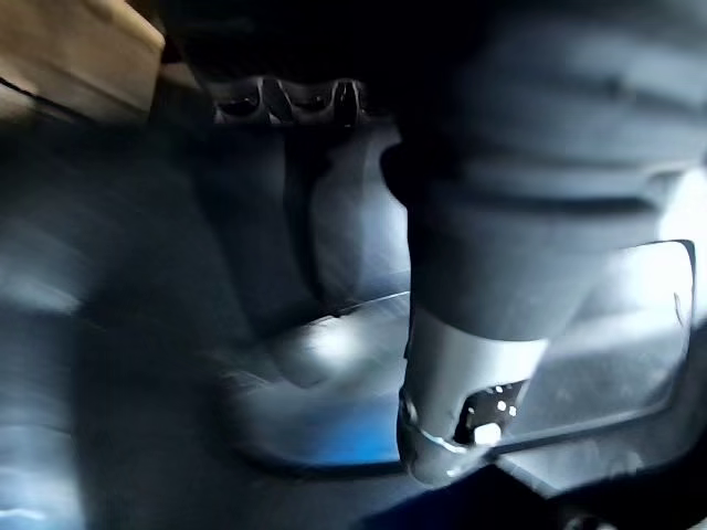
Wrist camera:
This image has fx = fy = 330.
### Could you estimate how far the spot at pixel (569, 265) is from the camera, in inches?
I'd say 2.4 in.

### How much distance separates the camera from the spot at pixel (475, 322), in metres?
It's roughly 0.070 m from the lens.

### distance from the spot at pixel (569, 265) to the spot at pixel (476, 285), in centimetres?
roughly 1.7 cm

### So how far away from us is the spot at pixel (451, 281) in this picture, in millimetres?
Depth: 69 mm.

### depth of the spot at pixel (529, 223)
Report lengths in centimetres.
Looks like 5.7 cm.

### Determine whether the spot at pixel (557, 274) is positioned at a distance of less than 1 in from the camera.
No

